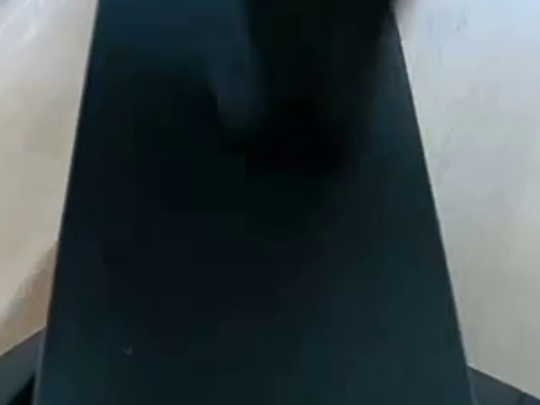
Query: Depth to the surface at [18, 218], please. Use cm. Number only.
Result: 12.7
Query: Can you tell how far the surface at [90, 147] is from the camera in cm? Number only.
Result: 7.8
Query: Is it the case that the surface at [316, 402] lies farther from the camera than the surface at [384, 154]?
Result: No.
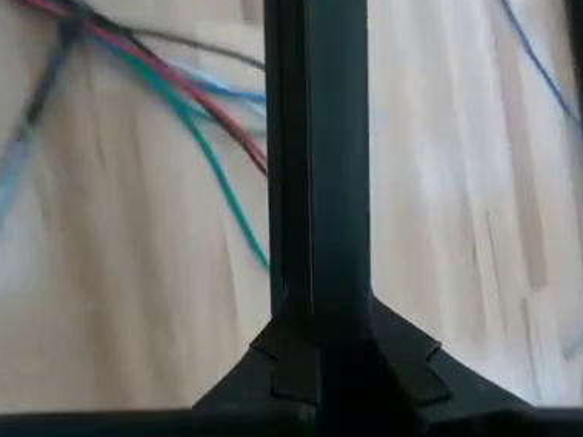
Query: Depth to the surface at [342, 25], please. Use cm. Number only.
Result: 7.3
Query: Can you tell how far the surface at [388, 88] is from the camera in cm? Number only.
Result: 24.3
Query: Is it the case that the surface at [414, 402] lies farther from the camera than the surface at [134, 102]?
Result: No.
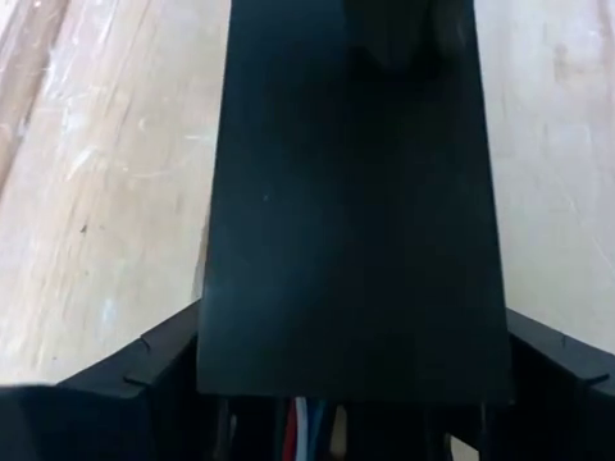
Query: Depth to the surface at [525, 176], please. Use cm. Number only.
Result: 12.0
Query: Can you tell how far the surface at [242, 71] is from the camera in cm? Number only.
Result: 8.3
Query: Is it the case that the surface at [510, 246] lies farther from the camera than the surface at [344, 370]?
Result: Yes.
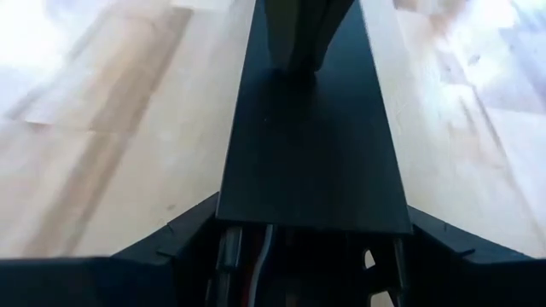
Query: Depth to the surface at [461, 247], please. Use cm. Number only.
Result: 6.2
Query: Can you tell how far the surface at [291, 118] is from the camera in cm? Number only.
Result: 8.9
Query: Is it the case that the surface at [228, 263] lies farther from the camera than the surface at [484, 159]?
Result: No.
